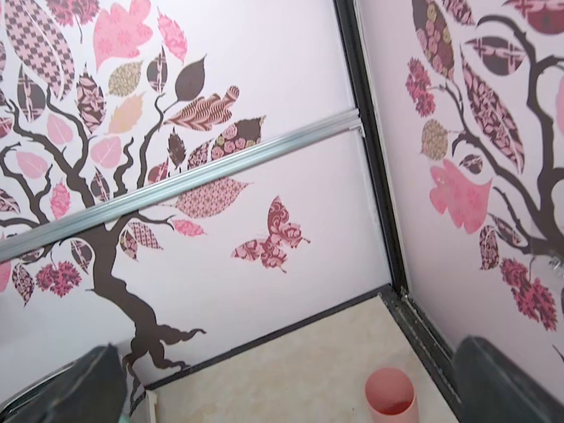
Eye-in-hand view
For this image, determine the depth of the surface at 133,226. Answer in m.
roughly 0.785 m
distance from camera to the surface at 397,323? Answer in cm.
roughly 82.0 cm
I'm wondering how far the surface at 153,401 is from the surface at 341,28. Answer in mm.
roughly 825 mm
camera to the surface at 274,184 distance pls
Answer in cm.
roughly 80.3 cm
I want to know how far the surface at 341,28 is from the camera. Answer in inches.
roughly 26.4 in
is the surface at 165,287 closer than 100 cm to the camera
yes
